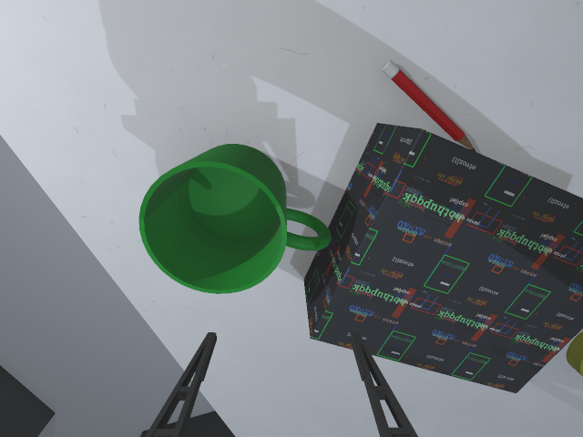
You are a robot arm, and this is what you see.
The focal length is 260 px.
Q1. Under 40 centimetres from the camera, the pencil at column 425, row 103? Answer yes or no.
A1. Yes

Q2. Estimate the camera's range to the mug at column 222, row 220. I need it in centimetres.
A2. 24.5 centimetres

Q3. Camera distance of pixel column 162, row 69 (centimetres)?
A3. 20.1 centimetres

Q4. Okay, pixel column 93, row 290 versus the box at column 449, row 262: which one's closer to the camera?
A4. The box at column 449, row 262

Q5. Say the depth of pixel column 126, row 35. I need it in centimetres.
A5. 19.2 centimetres

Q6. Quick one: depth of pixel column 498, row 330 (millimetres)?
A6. 205 millimetres

